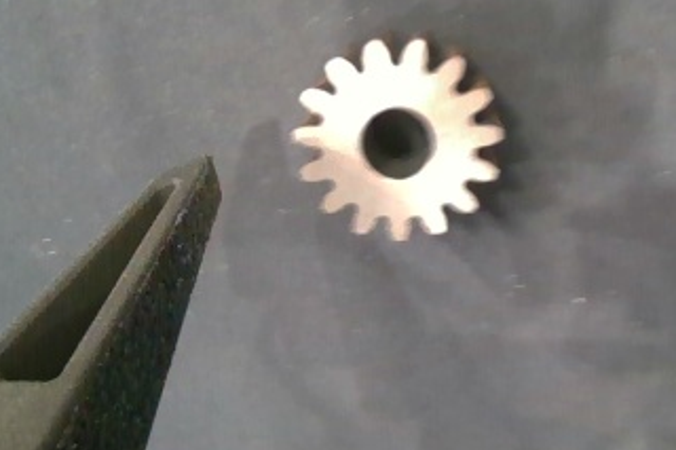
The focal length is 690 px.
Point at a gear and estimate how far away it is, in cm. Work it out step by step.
Position in the image: (423, 132)
Edges: (377, 40), (417, 221)
Size in pixels = sqrt((417 - 377)^2 + (221 - 40)^2) = 185 px
Actual size: about 3.8 cm
Depth = focal length * actual size / size in pixels = 690 * 3.8 / 185 = 14.2 cm
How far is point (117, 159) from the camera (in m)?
0.17
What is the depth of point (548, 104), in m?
0.16
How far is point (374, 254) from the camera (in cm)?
17.4
